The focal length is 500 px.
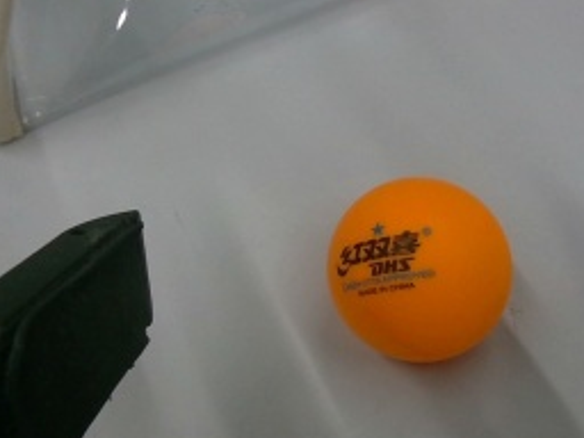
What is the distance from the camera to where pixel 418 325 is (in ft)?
0.304

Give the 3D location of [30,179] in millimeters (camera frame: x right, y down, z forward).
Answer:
(-74, -12, 150)

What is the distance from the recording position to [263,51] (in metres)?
0.166

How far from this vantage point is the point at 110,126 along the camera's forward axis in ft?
0.513

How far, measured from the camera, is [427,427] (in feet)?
0.365

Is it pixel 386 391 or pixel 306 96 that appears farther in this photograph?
pixel 306 96

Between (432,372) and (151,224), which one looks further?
(151,224)

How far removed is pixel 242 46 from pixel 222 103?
0.081 ft

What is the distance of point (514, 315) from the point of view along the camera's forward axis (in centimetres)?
12.0

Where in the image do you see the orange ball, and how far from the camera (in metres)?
(423,268), 0.090 metres

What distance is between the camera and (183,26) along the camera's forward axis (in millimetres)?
174

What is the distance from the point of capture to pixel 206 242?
0.136 meters

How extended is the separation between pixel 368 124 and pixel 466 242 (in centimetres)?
6.8

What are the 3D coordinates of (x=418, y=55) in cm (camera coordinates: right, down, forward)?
(4.2, -5.4, 16.0)

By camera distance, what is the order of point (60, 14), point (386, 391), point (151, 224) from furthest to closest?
1. point (60, 14)
2. point (151, 224)
3. point (386, 391)

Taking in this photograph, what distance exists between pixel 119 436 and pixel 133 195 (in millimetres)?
62

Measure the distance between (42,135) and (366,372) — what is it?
0.118 metres

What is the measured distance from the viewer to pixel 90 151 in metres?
0.153
